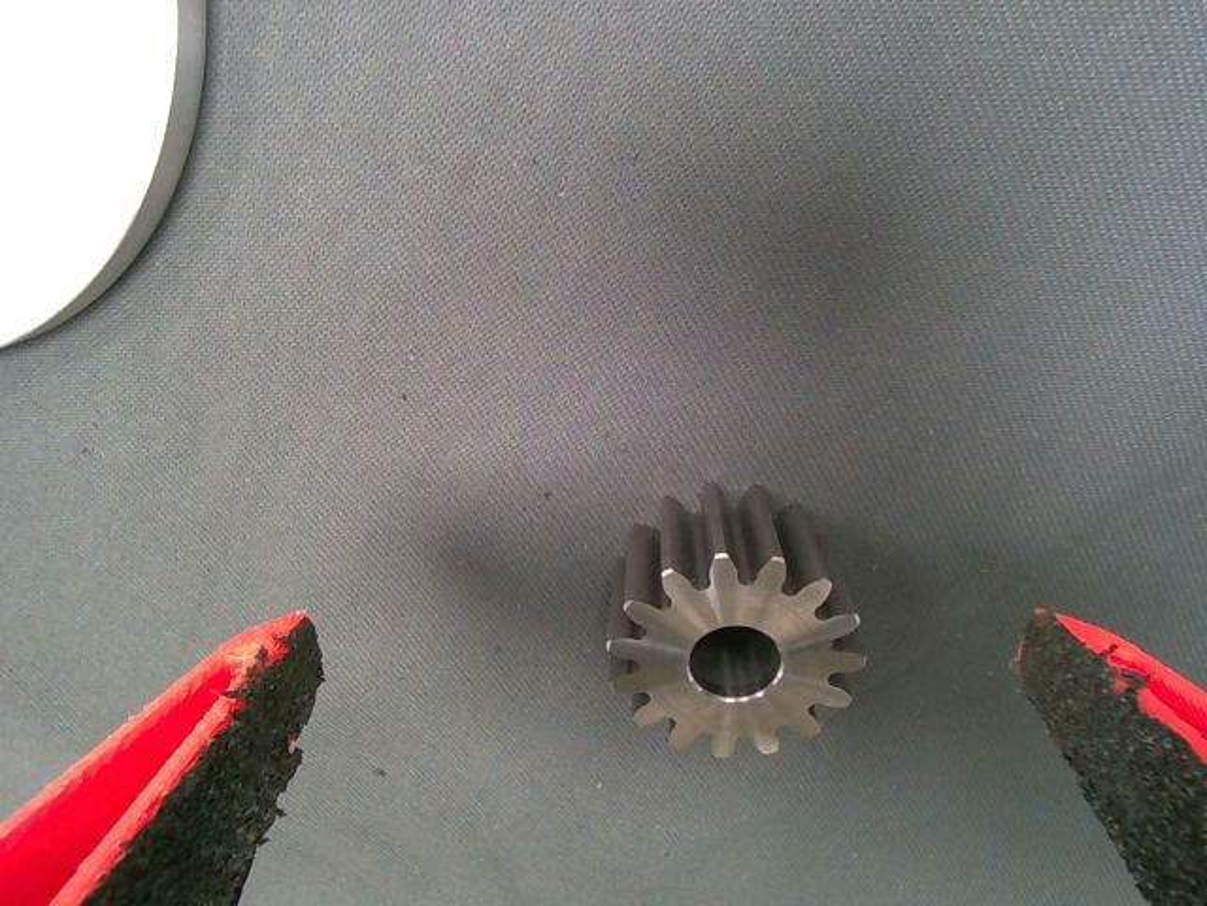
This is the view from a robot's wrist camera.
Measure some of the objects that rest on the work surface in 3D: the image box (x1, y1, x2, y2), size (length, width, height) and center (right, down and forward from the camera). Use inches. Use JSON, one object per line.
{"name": "metal gear", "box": [607, 485, 866, 757], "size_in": [1.6, 1.5, 1.0], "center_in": [0.8, 1.1, 5.0]}

